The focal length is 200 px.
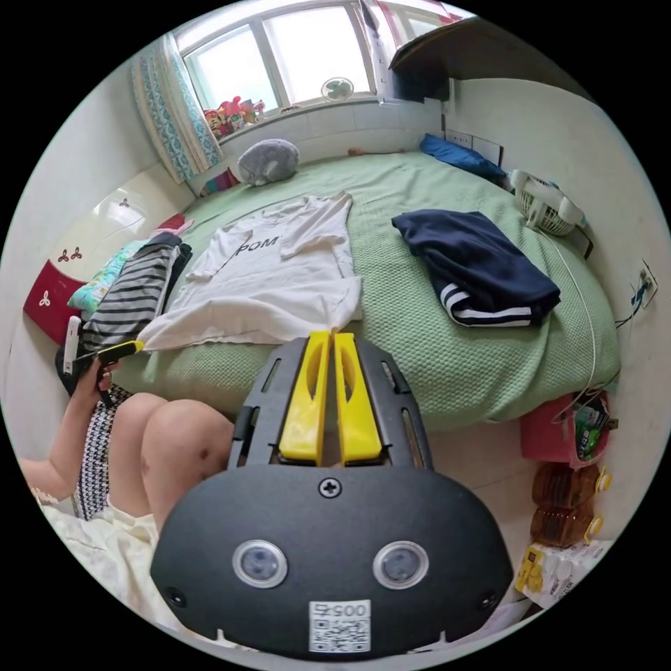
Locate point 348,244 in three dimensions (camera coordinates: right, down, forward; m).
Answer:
(0.019, -0.182, 0.343)

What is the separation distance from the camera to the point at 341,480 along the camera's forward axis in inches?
1.84

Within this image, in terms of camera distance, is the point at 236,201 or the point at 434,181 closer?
the point at 434,181

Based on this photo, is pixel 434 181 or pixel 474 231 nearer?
pixel 474 231

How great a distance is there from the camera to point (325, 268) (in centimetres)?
33.3

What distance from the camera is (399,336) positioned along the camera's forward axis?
10.07 inches

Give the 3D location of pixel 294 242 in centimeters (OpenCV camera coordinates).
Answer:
(-9.7, -22.0, 39.9)

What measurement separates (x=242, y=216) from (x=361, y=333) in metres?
0.717

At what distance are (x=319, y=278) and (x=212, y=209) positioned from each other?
1143mm

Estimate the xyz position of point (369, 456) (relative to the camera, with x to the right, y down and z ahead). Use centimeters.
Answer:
(1.1, 4.0, 6.0)

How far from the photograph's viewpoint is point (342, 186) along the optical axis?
594 millimetres

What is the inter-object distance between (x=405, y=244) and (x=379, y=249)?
0.177 feet

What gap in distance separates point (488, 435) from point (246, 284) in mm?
832

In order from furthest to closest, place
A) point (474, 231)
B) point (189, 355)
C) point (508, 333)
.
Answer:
point (189, 355)
point (474, 231)
point (508, 333)

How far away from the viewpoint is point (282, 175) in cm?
85.0

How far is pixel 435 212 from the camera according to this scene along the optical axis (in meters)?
0.301

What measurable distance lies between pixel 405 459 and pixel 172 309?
60.8 centimetres

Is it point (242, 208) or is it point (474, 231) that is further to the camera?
point (242, 208)

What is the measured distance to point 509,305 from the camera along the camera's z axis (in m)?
0.210

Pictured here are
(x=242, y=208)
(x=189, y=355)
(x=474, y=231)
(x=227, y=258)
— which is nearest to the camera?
(x=474, y=231)

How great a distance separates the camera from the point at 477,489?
0.418 m

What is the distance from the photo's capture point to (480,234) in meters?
0.267

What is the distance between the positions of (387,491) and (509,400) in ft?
0.893
